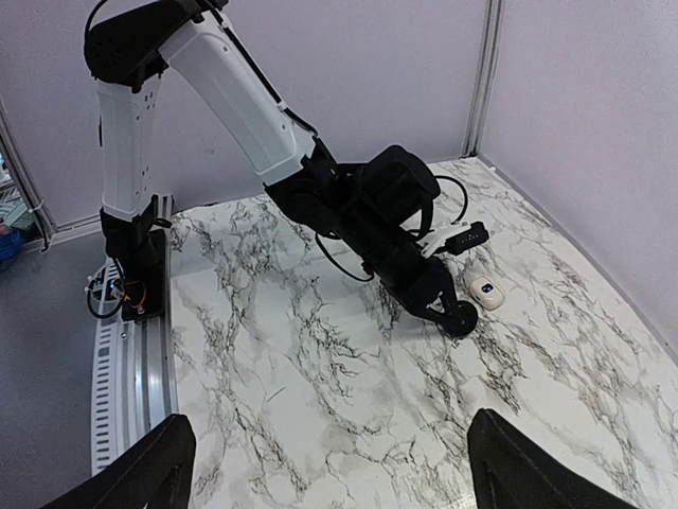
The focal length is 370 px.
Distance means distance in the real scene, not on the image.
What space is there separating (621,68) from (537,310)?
435 millimetres

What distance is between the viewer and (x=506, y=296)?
1.668 ft

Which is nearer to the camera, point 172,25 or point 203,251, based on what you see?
point 172,25

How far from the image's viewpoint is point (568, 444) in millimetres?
333

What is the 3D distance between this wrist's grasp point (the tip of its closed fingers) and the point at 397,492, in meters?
0.307

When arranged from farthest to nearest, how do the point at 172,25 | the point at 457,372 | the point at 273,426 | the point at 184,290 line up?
the point at 184,290 > the point at 457,372 > the point at 273,426 > the point at 172,25

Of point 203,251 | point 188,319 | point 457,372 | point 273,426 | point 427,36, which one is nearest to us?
point 273,426

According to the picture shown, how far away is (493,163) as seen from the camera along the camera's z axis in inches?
32.21

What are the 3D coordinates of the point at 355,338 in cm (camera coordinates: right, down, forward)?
(3.3, 11.2, 46.4)

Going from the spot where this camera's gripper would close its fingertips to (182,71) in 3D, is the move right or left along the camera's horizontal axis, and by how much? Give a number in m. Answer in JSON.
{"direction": "left", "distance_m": 0.135}

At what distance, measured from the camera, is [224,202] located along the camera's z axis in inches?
30.09

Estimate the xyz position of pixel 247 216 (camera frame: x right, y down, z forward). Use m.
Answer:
(-0.151, -0.065, 0.657)

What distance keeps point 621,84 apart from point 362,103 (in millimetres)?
512

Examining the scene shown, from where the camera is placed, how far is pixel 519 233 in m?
0.615

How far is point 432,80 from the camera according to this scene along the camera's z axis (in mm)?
735

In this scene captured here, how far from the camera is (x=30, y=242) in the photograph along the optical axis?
1.999 ft

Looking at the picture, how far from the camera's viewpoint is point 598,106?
49.4cm

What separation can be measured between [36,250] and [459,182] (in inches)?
35.92

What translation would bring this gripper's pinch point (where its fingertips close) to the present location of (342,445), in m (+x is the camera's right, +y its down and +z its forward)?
(0.013, 0.158, 0.266)

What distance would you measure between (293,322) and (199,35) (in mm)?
364

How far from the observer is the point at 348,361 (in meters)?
0.440

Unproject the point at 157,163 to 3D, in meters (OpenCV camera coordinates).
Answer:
(-0.341, -0.175, 0.655)

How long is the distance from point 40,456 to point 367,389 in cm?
43.9

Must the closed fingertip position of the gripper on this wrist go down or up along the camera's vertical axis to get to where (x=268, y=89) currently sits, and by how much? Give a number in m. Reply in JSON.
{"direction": "up", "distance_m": 0.211}

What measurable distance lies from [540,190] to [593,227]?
0.156 meters

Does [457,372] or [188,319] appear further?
[188,319]

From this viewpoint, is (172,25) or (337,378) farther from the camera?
(337,378)
